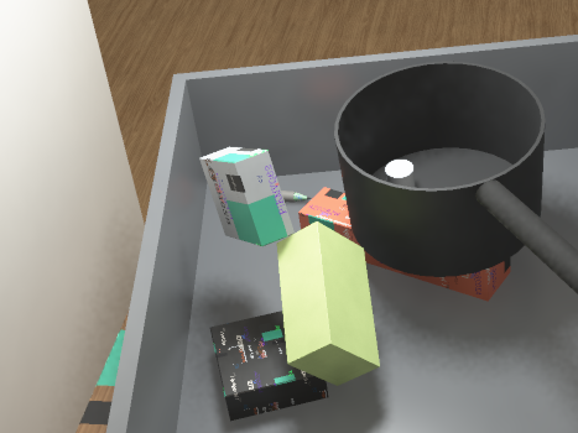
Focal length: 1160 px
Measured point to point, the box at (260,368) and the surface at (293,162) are 0.30 meters apart.
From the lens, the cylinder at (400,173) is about 1.00 meters away.
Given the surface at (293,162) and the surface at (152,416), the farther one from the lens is the surface at (293,162).
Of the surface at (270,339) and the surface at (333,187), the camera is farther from the surface at (333,187).
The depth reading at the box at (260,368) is 0.89 meters.
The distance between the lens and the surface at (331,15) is 2.74 meters.
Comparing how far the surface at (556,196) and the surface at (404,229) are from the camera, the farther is the surface at (556,196).
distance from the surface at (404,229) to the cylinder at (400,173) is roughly 0.10 meters
